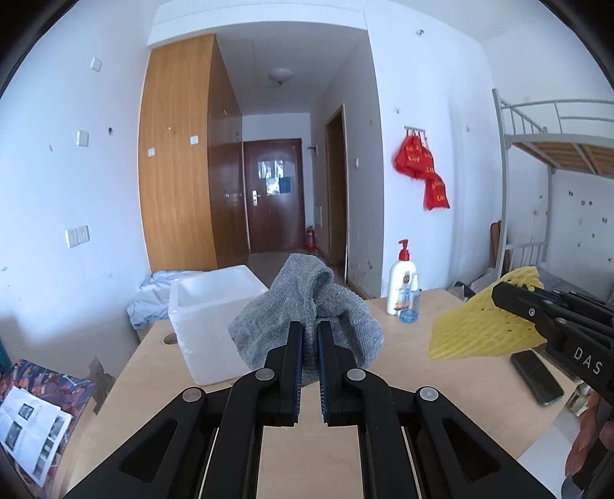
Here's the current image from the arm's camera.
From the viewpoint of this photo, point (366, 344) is 12.1 centimeters away.
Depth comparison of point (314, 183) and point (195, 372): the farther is point (314, 183).
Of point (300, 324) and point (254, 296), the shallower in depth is point (300, 324).
